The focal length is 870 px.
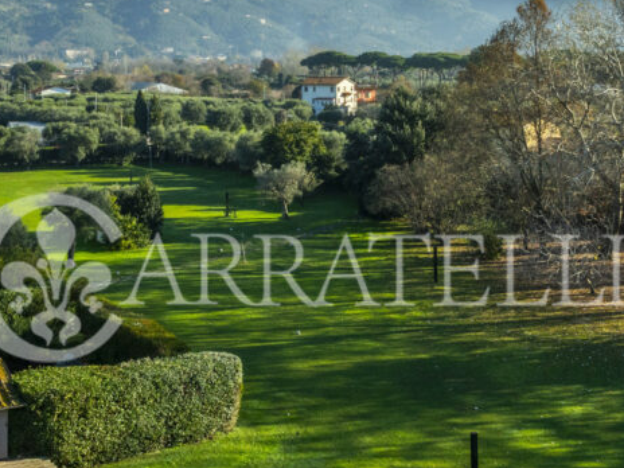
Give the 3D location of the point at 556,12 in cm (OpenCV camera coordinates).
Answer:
(999, -899, 3674)

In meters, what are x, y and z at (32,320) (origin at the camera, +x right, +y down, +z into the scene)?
(-7.51, 2.35, 23.27)

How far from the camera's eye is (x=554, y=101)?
33615 millimetres

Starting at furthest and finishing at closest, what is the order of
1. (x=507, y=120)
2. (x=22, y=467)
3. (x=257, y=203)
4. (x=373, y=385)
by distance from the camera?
(x=257, y=203) → (x=507, y=120) → (x=373, y=385) → (x=22, y=467)

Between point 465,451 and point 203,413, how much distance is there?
5.05m

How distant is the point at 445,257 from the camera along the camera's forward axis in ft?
120

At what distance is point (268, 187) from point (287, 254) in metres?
13.2

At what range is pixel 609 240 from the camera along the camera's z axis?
3220 centimetres

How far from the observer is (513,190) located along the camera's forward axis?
129 ft

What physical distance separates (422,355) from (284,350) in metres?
3.72

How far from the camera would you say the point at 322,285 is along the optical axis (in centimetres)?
3321

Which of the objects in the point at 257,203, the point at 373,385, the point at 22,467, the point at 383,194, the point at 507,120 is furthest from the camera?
the point at 257,203

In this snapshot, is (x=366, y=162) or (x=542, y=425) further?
(x=366, y=162)

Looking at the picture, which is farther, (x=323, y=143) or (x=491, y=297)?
(x=323, y=143)

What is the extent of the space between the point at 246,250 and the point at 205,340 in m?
17.8

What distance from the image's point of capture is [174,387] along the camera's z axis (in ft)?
53.3

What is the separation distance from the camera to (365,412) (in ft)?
60.0

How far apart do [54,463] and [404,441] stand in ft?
21.4

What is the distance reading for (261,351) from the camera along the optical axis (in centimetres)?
2322

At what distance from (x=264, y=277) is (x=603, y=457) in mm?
21153

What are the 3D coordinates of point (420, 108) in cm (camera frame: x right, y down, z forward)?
(654, -752, 5367)

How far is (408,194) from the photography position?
44291mm
